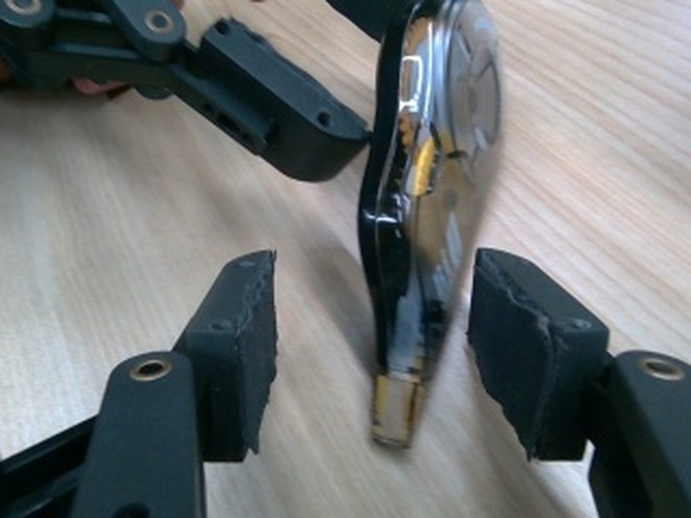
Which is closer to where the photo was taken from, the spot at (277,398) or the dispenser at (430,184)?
The dispenser at (430,184).
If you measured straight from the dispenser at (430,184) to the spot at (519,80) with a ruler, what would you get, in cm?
9.0 centimeters.
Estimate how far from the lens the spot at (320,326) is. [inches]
4.6 inches.
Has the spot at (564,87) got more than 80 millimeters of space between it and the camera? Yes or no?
Yes.
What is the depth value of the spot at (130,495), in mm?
46 millimeters.
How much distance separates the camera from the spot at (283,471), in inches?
3.9 inches.
